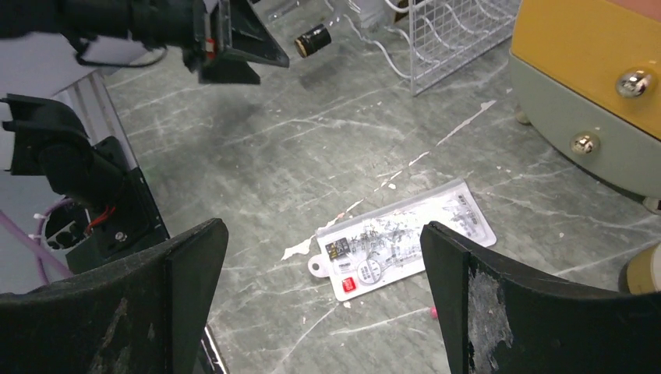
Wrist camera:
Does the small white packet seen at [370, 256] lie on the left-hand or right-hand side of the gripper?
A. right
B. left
A
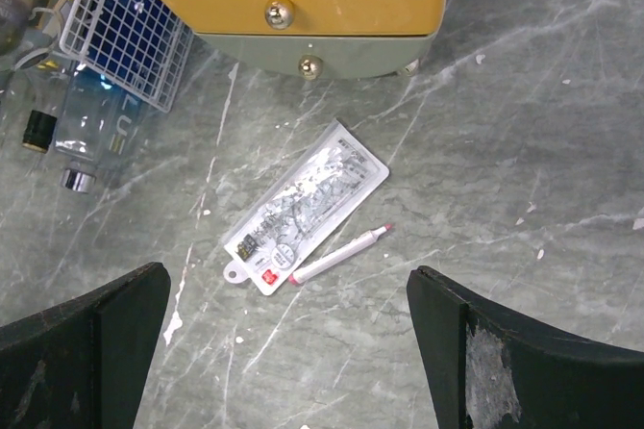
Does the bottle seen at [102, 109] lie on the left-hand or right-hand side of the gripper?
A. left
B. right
A
